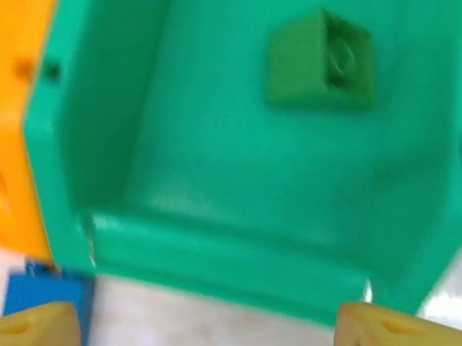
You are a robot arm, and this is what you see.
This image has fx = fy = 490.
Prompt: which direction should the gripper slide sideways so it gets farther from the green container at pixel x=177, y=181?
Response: right

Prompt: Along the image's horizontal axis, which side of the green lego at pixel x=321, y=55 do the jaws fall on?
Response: left

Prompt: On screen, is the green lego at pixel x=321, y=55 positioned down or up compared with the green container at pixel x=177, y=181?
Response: up

